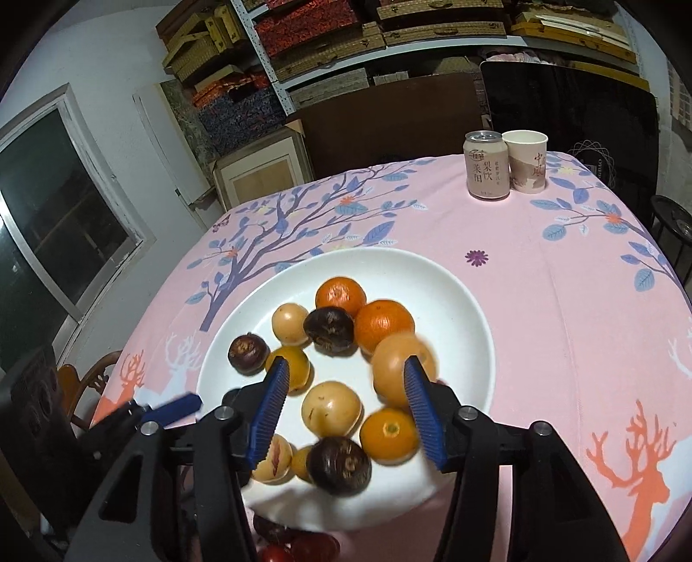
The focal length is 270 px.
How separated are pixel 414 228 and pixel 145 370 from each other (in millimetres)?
446

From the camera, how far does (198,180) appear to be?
1325 millimetres

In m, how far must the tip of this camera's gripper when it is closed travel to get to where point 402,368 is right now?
0.035

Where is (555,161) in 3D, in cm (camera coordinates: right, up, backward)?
(38.4, 24.8, -33.2)

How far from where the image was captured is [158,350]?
0.330 m

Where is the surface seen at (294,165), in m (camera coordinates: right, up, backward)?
(-0.266, 0.641, -1.192)

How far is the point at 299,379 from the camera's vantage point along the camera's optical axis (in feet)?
0.665

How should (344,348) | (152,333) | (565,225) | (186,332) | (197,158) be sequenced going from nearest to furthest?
(344,348) < (565,225) < (186,332) < (152,333) < (197,158)

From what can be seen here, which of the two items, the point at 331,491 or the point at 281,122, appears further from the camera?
the point at 281,122

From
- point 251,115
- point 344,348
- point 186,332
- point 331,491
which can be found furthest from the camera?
point 251,115

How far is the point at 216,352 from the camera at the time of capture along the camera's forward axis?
24.6 cm

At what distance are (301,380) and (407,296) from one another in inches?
4.73

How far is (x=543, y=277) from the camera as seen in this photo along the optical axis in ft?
0.696

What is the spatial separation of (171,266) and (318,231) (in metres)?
1.243

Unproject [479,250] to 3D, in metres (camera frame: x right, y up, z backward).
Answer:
(0.146, 0.049, -0.268)

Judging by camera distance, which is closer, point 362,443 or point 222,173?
point 362,443

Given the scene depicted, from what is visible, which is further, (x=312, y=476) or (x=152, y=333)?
(x=152, y=333)

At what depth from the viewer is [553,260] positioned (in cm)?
21.9

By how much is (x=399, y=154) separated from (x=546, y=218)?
0.985 meters

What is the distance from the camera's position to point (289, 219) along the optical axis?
472mm

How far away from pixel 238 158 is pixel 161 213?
52.3 centimetres

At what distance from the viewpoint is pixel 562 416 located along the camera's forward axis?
0.424ft

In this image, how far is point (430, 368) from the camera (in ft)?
0.490

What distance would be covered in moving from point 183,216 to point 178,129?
553 millimetres

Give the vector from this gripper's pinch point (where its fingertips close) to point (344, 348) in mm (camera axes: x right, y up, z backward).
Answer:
(-4, -8, -88)

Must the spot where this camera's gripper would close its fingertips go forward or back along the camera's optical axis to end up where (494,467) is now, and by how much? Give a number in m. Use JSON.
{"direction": "back", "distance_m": 0.078}

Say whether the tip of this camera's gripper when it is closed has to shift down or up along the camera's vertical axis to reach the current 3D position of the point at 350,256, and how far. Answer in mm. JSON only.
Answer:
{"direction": "up", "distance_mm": 77}
